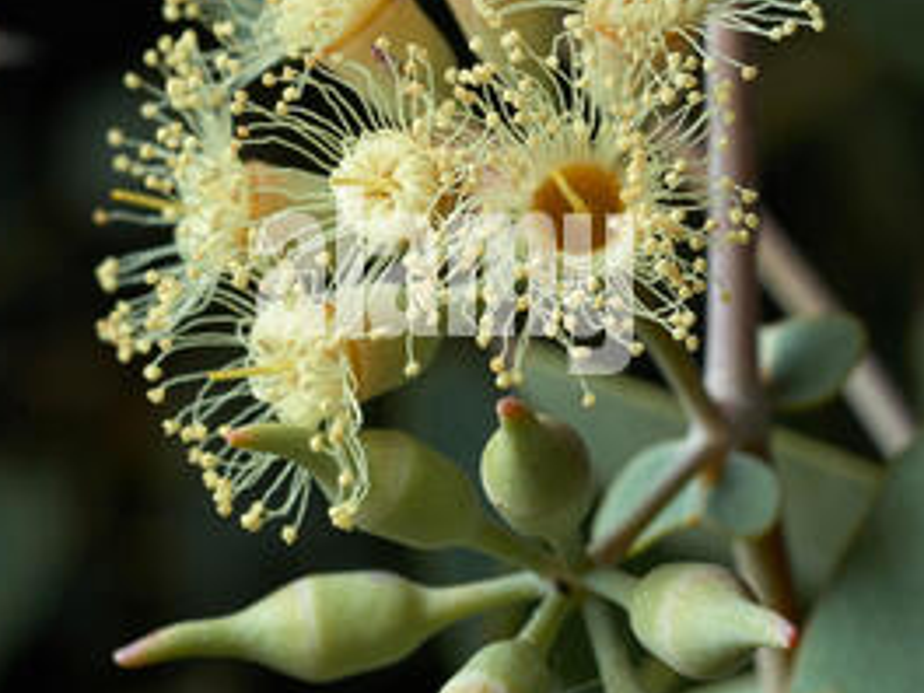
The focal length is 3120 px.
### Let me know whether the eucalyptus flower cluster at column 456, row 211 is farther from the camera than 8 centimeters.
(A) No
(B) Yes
B

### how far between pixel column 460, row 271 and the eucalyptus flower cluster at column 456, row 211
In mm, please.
3 millimeters

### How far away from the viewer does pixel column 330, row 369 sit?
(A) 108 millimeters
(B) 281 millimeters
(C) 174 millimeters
C

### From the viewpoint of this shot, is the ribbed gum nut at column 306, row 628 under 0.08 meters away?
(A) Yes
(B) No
B

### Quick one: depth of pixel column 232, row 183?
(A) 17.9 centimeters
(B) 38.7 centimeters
A

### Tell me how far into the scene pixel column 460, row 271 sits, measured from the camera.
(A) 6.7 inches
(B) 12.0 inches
A

